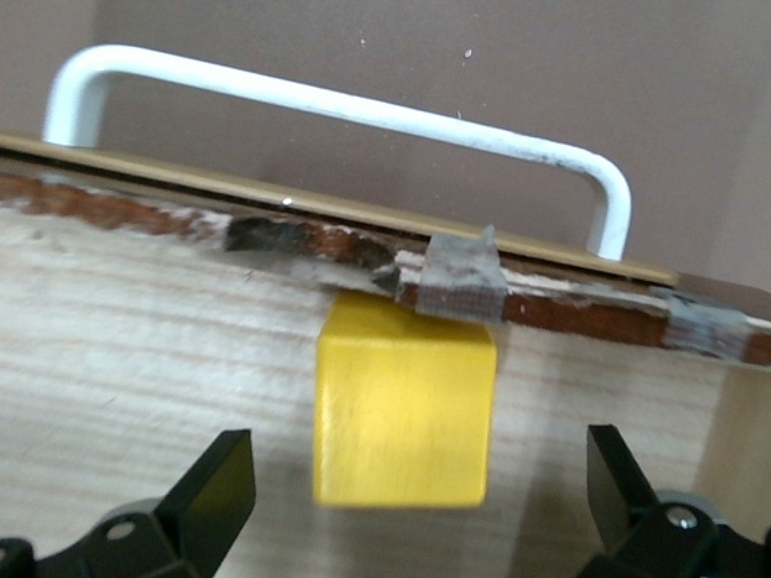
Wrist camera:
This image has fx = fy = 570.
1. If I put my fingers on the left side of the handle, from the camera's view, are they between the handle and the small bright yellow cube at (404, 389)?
no
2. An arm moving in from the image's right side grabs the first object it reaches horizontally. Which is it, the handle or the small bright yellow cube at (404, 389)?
the small bright yellow cube
